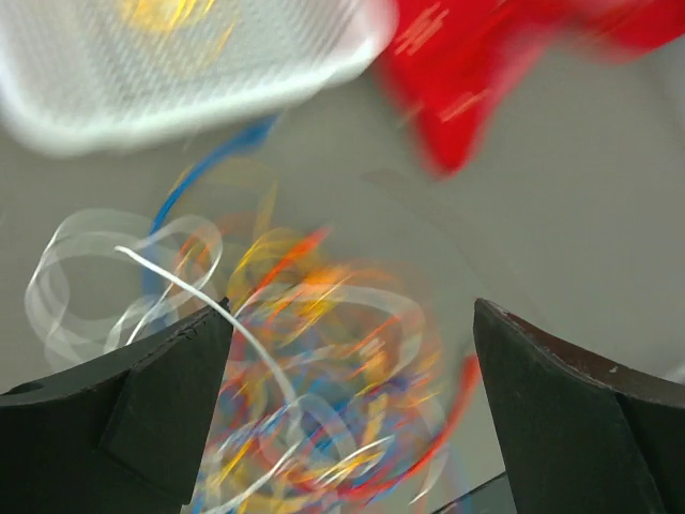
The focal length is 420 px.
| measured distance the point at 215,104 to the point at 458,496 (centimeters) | 39.3 |
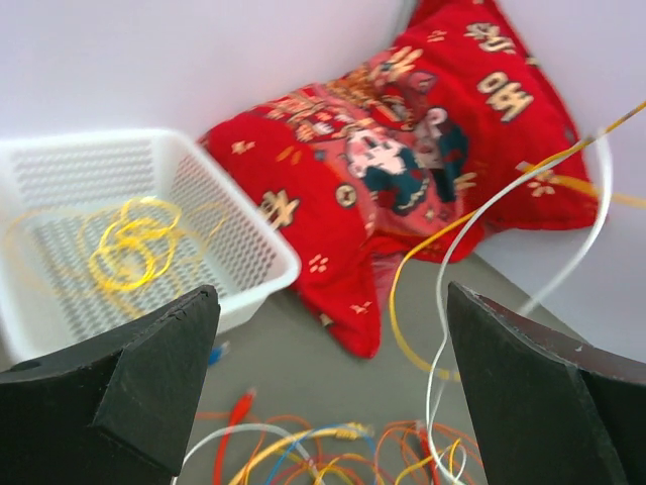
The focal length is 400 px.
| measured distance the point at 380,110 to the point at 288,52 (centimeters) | 18.9 |
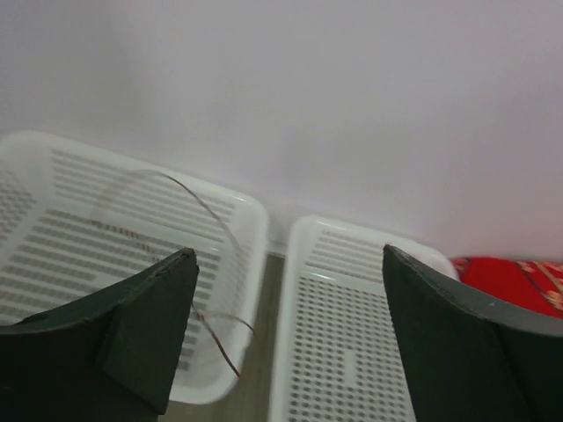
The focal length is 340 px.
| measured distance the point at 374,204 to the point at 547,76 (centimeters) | 24.7 |
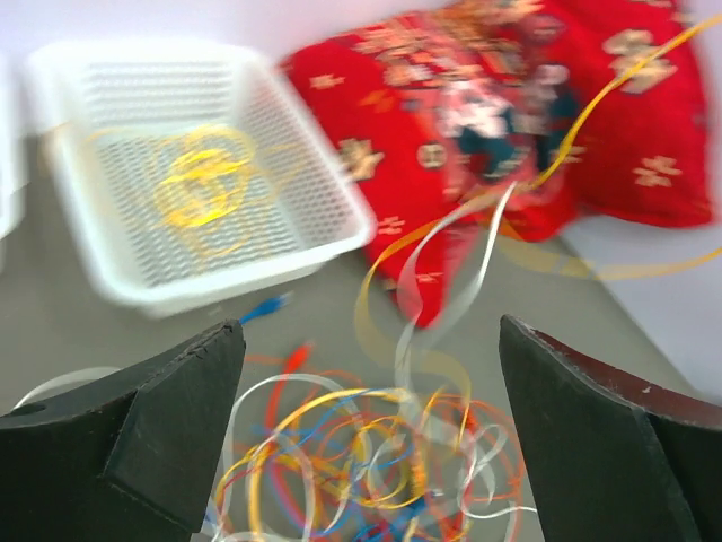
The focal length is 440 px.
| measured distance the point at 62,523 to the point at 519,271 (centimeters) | 66.3 |
